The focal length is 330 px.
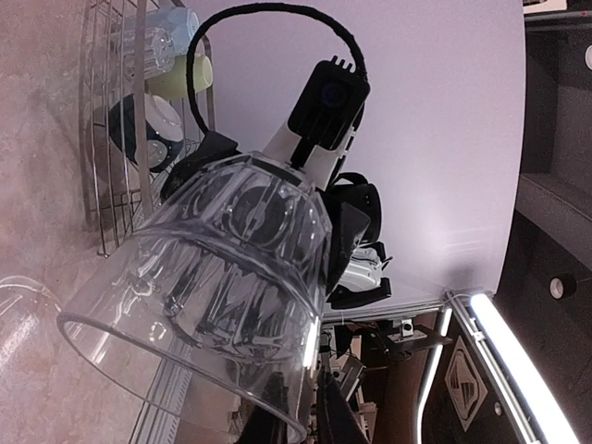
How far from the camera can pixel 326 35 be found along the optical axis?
0.67 metres

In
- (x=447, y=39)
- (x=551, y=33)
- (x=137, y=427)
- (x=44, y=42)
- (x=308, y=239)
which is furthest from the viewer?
(x=551, y=33)

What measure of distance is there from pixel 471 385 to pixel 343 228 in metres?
3.99

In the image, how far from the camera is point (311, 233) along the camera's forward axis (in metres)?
0.15

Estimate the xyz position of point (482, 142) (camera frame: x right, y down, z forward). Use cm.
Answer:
(50.4, -21.7, 77.4)

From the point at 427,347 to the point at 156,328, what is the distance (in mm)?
1000

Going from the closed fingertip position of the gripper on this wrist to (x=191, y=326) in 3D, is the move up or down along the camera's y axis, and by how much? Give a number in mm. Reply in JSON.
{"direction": "up", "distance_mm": 21}

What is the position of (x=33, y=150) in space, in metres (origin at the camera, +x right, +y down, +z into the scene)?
(-0.280, -0.077, 0.263)

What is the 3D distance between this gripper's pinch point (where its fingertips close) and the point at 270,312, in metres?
0.03

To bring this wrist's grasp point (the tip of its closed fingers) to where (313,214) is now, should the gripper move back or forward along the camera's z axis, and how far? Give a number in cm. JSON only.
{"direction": "forward", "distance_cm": 6.3}

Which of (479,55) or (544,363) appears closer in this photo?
(479,55)

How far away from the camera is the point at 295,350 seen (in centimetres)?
9.7

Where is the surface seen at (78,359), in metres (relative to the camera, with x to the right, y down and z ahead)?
(-0.258, 0.161, 0.303)

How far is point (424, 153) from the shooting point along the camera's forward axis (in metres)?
0.79

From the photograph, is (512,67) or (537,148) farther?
(537,148)

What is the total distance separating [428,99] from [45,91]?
2.562 ft

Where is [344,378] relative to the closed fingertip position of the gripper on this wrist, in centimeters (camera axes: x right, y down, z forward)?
(15.2, 45.3, 87.4)

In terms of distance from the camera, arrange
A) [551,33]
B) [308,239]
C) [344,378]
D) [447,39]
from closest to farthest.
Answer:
[308,239], [447,39], [344,378], [551,33]

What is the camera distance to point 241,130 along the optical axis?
29.94 inches

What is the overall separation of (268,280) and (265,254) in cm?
1.2

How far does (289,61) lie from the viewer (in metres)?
0.69

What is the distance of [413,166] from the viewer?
803 millimetres

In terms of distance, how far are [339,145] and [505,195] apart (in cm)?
87.6

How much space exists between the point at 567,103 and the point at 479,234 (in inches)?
101.61

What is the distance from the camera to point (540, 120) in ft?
7.78

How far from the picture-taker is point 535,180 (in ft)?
7.49

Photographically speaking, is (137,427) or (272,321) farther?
(137,427)
